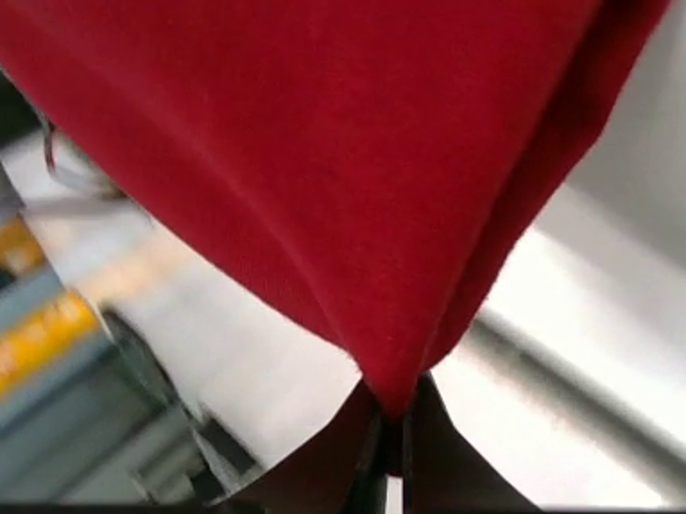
Guess how far the surface at (206, 31) is from the lens.
A. 34.3 centimeters
B. 15.7 centimeters
B
depth of the surface at (579, 11)
A. 12.6 centimeters
B. 6.1 centimeters
C. 1.4 centimeters
D. 3.0 centimeters
A
Could you figure out which of the surface at (389, 214) and the surface at (174, 452) is farther away?
A. the surface at (174, 452)
B. the surface at (389, 214)
A
dist the surface at (206, 31) to the surface at (325, 305)?
A. 12.4 centimeters
B. 6.5 centimeters
B
Work out how far the surface at (325, 305) is from the camera's viewpoint.
A. 45.6 centimeters
B. 25.6 centimeters
C. 8.1 centimeters
D. 14.4 centimeters
D
What's the camera's distance to the surface at (56, 416)?
A. 1767.1 centimeters
B. 341.6 centimeters
C. 590.8 centimeters
D. 1021.7 centimeters
B
Q: distance between the surface at (56, 416) and the surface at (579, 11)?
A. 242.8 centimeters
B. 365.1 centimeters
B
Camera-to-surface at (369, 17) range?
A. 2.5 centimeters
B. 7.8 centimeters
C. 13.9 centimeters
D. 4.4 centimeters
C
